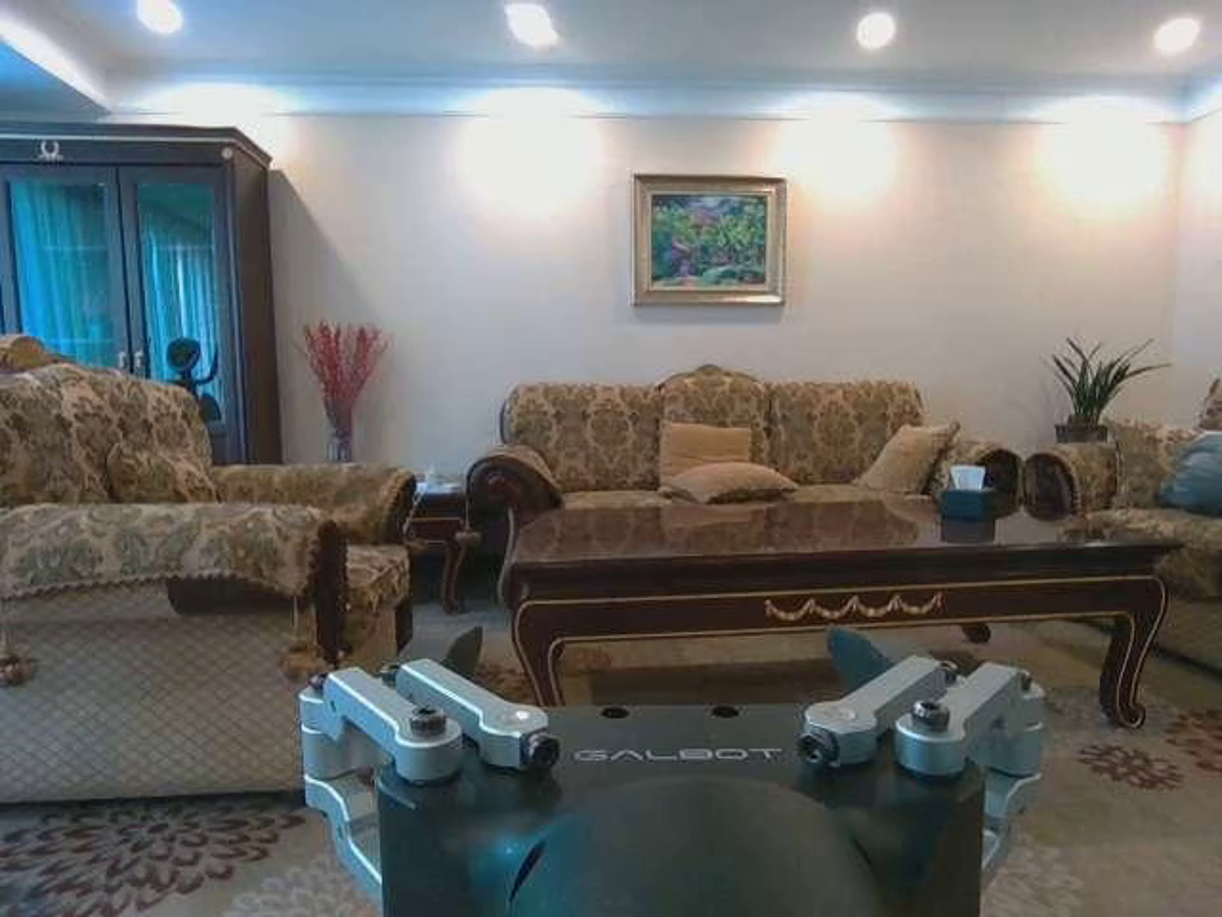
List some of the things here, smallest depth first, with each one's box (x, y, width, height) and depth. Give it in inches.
- floral rug: [0, 625, 1222, 292]; 60.5 in
- patterned sofa: [0, 338, 414, 464]; 61.3 in
- beige throw pillow: [107, 441, 113, 63]; 73.7 in
- blue tissue box: [939, 487, 58, 35]; 87.7 in
- beige throw pillow: [1107, 420, 92, 88]; 106.6 in
- patterned sofa: [1023, 382, 199, 287]; 109.1 in
- beige throw pillow: [663, 462, 133, 42]; 120.2 in
- wooden side table: [407, 480, 72, 133]; 120.3 in
- dark wooden cabinet: [0, 124, 281, 338]; 128.6 in
- beige throw pillow: [855, 422, 105, 73]; 130.3 in
- beige throw pillow: [659, 422, 93, 63]; 139.7 in
- patterned sofa: [468, 365, 554, 166]; 140.8 in
- glass vase: [327, 426, 26, 36]; 143.7 in
- red flower: [304, 321, 84, 116]; 145.0 in
- green potted plant: [1052, 338, 115, 105]; 151.6 in
- framed painting: [634, 174, 153, 132]; 152.0 in

